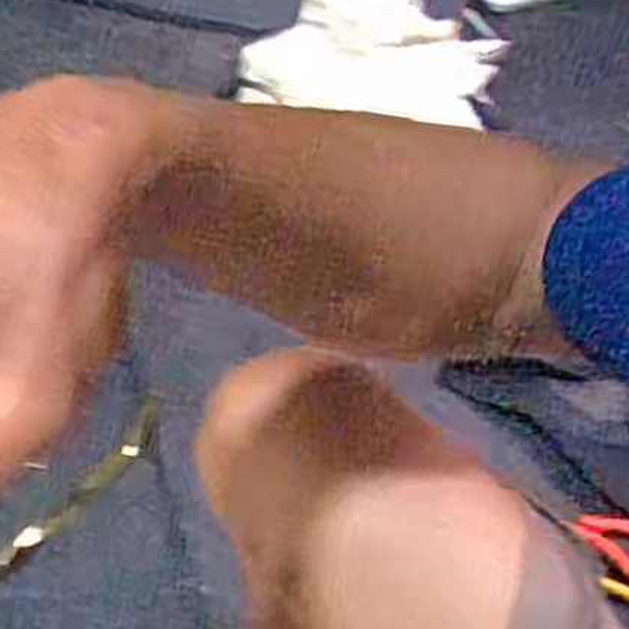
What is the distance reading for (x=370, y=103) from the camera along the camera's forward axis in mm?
1136

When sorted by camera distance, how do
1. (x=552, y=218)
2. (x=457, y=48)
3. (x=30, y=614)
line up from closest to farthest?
(x=552, y=218) < (x=30, y=614) < (x=457, y=48)

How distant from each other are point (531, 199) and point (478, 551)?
7.55 inches

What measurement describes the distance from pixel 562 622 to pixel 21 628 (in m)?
0.456

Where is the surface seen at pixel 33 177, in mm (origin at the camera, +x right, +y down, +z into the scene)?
(-62, -30, 227)

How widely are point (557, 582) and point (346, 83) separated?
2.406 ft

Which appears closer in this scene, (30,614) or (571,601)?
(571,601)

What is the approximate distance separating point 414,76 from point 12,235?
3.100 feet

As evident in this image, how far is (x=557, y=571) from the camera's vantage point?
505 millimetres

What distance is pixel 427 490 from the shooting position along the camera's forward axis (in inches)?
19.72

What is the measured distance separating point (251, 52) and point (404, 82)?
0.164m

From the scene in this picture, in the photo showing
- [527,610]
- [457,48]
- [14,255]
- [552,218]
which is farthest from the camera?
[457,48]

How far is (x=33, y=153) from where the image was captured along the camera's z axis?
229mm

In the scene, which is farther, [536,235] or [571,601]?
[571,601]

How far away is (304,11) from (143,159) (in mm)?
959

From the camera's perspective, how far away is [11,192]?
0.730ft

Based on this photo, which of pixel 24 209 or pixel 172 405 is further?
pixel 172 405

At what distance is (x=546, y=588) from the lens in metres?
0.496

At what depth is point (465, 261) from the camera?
38.2 cm

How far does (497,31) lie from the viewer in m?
1.180

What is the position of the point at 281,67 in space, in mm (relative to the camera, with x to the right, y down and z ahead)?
(-37, -257, 1115)

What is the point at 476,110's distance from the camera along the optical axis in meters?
1.147

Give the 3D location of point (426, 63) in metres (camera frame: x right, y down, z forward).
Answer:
(0.114, -0.258, 1.115)
